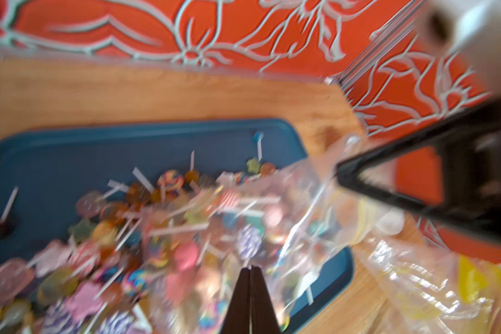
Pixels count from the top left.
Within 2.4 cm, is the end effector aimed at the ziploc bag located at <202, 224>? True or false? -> False
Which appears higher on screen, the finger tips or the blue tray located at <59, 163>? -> The blue tray located at <59, 163>
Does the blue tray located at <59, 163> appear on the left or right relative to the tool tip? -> Left
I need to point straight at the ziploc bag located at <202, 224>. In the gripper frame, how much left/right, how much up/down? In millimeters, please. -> Left: 41 mm / down: 38 mm
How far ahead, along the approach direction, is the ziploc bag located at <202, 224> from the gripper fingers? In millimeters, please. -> 75 mm
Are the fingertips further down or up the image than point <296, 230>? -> Down
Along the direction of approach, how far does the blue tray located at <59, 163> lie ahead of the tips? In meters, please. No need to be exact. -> 0.11 m
